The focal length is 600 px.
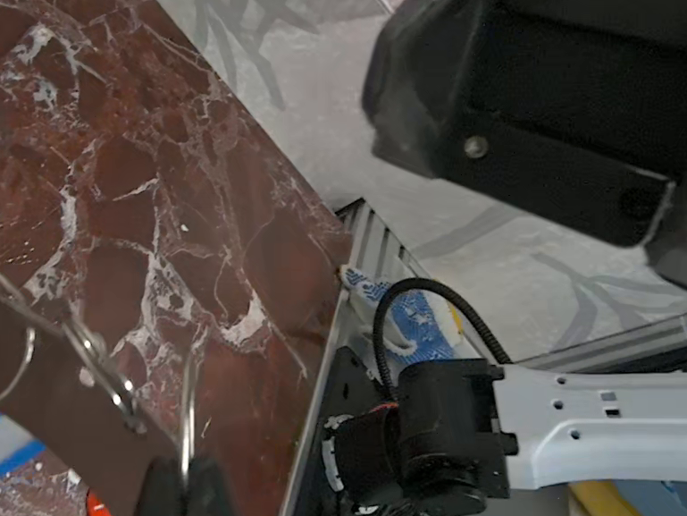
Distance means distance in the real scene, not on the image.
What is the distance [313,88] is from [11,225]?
1.372ft

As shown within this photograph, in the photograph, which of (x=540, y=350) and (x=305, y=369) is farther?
(x=540, y=350)

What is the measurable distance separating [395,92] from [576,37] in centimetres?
6.6

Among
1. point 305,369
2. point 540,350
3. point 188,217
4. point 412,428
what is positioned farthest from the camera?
point 540,350

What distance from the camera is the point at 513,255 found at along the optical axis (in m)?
0.798

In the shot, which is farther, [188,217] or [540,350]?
[540,350]

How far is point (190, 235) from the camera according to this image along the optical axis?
0.513m

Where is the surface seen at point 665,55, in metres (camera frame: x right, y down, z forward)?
(0.073, -0.046, 0.160)

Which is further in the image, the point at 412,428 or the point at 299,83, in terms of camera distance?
the point at 299,83

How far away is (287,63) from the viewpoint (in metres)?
0.690

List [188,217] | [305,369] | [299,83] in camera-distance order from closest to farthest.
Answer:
[188,217] < [305,369] < [299,83]

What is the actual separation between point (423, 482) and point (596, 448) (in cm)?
10.9

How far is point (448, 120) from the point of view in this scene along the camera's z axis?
169mm

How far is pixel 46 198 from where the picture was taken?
1.320 ft

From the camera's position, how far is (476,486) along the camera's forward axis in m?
0.464

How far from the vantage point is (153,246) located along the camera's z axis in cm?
47.4

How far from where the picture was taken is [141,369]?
427mm

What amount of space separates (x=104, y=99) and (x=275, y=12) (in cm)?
25.5

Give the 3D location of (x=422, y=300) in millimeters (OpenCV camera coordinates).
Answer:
(81, 40, 767)

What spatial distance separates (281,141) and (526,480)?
43.5 cm

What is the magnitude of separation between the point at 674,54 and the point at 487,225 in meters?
0.625

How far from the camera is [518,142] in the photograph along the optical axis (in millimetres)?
174

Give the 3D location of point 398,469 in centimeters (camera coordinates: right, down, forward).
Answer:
(3.2, 14.0, 49.8)
